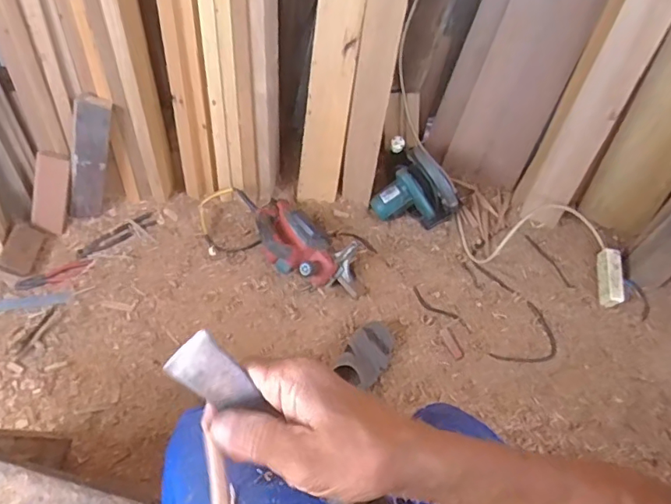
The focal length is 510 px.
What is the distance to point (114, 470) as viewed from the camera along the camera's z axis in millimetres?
1151

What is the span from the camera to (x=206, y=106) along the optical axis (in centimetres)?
125.0

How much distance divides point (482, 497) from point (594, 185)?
48.47 inches

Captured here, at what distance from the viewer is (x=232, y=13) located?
1084 mm

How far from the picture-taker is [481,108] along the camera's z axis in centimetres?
140.3

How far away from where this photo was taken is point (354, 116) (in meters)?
1.269

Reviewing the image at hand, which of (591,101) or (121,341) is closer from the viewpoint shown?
(591,101)

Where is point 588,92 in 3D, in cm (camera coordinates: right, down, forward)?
(56.2, -35.4, 111.7)

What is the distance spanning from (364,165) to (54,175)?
799 mm

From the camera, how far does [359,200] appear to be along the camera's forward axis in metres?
1.423

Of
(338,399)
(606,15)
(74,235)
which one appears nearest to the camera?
(338,399)

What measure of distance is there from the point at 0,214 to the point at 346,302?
0.924 meters

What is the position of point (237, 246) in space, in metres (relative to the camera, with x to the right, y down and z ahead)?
(-0.272, -0.016, 1.417)

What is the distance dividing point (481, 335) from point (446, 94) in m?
0.681

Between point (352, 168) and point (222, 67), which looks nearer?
point (222, 67)

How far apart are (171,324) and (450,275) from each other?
743 mm

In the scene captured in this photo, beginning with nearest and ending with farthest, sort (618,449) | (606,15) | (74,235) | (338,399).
(338,399)
(606,15)
(618,449)
(74,235)

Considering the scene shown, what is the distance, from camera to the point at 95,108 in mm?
1196

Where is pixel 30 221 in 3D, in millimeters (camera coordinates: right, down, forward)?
(-813, -82, 1370)

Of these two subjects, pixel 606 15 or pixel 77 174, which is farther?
pixel 77 174

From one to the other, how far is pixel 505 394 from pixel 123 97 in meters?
1.171

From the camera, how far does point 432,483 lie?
29.4 centimetres

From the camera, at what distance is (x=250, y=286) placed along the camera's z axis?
135.4 centimetres
